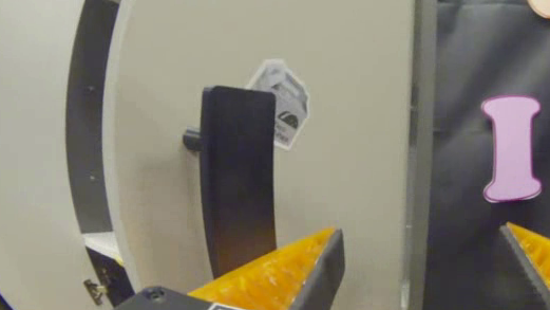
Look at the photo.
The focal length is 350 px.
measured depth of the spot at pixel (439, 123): 73.9 cm
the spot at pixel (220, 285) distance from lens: 11.3 cm
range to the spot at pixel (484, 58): 67.1 cm
